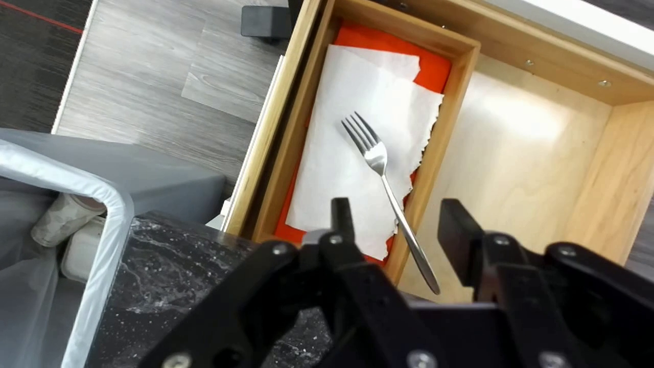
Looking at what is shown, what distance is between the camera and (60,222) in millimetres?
791

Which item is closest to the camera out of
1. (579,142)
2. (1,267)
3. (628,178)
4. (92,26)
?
(628,178)

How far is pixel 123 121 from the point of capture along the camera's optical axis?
1.03 m

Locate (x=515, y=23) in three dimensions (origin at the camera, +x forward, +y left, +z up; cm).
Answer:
(36.7, -18.2, 15.8)

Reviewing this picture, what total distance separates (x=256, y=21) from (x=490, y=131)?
0.79 metres

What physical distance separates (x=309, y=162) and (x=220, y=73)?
746mm

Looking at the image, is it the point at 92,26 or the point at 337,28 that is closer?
the point at 337,28

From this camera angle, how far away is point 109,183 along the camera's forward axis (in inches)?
16.02

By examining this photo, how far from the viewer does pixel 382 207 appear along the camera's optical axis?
1.387 feet

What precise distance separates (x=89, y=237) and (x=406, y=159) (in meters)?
0.75

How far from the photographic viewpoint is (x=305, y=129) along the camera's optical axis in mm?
410

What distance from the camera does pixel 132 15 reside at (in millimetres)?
1010

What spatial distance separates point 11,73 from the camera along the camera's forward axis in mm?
1058

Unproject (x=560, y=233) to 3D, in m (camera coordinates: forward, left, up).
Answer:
(0.455, -0.280, -0.059)

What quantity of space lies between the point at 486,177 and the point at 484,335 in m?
0.39

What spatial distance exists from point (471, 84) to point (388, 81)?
102 mm

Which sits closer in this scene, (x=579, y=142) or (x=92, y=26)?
(x=579, y=142)

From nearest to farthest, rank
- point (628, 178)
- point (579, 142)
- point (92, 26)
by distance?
point (628, 178) → point (579, 142) → point (92, 26)

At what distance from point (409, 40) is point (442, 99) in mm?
74

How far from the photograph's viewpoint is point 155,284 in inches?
10.66

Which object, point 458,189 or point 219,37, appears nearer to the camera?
point 458,189

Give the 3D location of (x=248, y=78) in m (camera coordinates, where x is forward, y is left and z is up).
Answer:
(1.051, 0.226, 0.298)

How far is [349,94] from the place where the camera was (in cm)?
41.3
